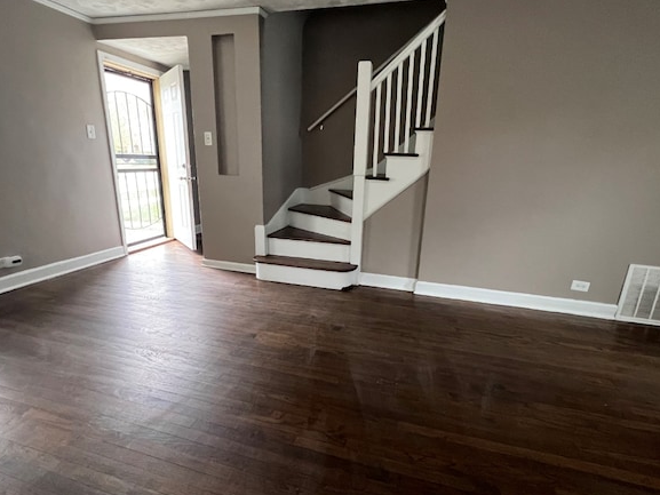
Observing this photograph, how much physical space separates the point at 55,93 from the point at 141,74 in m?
1.27

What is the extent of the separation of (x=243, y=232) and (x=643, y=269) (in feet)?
11.4

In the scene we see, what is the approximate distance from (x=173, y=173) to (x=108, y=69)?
4.27ft

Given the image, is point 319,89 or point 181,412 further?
point 319,89

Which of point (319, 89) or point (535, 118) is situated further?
point (319, 89)

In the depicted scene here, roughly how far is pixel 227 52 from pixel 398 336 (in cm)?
304

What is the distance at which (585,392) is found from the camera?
185cm

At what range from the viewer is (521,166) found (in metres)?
2.69

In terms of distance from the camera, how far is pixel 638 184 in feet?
8.24

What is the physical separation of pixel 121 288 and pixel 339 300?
2.01m

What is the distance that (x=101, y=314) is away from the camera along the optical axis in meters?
2.55

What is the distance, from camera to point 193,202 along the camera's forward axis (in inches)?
179

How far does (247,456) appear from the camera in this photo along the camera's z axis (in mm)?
1364

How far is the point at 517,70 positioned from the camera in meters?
2.56

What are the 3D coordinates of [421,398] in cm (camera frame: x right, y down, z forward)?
(48, 80, 175)

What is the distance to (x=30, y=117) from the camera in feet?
9.75

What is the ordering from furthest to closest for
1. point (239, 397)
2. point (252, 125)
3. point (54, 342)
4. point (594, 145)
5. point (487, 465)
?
point (252, 125)
point (594, 145)
point (54, 342)
point (239, 397)
point (487, 465)

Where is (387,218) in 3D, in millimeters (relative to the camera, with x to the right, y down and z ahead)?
(532, -263, 3130)

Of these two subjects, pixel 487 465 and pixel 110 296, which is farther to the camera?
pixel 110 296

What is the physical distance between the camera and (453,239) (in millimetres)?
2936

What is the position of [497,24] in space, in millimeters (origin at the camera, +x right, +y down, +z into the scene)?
(1241, -1657, 2532)

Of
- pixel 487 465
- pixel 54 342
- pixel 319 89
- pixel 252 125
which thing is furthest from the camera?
pixel 319 89

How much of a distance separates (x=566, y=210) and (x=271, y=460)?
274 cm
